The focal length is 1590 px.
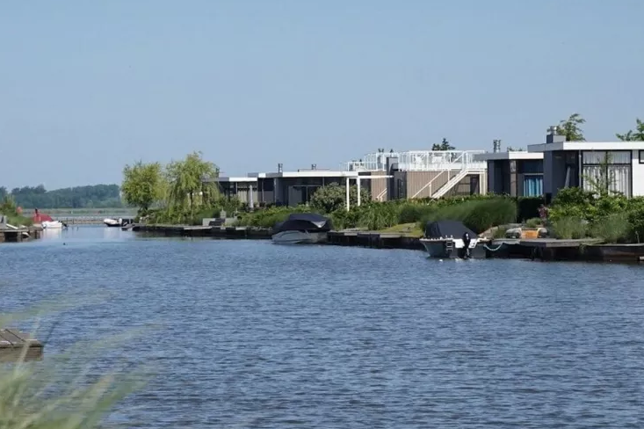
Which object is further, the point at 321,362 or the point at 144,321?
the point at 144,321

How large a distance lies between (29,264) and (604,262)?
1947 centimetres

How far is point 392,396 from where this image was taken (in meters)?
18.2

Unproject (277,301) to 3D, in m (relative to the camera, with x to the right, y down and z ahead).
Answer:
(-1.01, 1.95, 35.93)

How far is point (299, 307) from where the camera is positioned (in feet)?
111

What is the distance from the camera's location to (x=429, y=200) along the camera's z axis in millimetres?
79557

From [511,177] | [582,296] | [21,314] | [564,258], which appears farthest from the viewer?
[511,177]

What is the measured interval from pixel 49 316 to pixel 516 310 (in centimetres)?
1027

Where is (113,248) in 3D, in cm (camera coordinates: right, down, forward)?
(-1014, 164, 7782)

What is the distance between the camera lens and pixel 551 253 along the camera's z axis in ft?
175

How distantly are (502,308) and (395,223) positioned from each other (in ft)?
150

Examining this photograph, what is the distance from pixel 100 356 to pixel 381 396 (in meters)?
3.42

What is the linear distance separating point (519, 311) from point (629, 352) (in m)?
8.48

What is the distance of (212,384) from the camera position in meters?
18.9

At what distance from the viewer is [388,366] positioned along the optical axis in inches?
849

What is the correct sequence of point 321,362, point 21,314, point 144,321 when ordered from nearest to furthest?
point 21,314 < point 321,362 < point 144,321

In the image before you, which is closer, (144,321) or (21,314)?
(21,314)

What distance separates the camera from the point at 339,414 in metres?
16.5

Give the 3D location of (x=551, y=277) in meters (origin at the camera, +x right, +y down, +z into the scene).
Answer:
(6.21, 1.70, 43.09)

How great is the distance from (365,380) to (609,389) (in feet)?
9.89

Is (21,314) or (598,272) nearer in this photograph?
(21,314)

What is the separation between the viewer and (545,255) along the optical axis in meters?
53.5

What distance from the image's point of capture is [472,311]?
3200 cm
